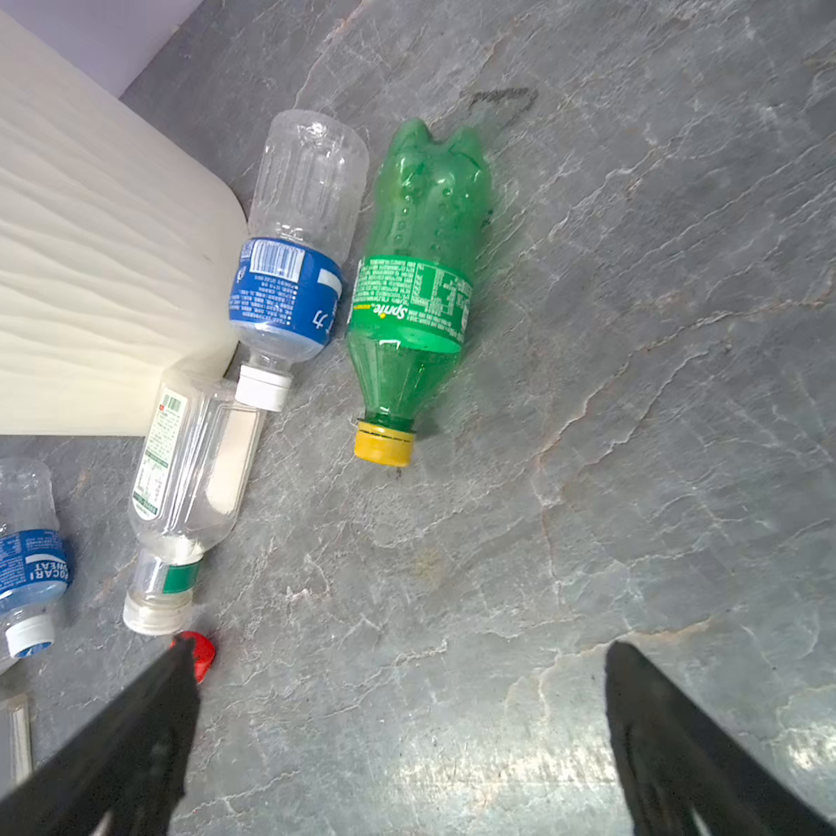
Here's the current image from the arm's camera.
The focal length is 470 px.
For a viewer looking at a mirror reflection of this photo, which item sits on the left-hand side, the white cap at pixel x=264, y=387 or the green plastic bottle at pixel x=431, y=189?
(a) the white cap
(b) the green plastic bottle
(b) the green plastic bottle
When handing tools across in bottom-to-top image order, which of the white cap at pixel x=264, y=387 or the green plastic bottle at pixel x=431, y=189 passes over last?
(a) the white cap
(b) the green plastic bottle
(b) the green plastic bottle
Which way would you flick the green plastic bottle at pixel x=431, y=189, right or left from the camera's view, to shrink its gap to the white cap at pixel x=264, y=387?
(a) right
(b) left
(b) left
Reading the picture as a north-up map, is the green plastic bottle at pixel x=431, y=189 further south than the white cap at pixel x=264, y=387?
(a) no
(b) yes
(a) no
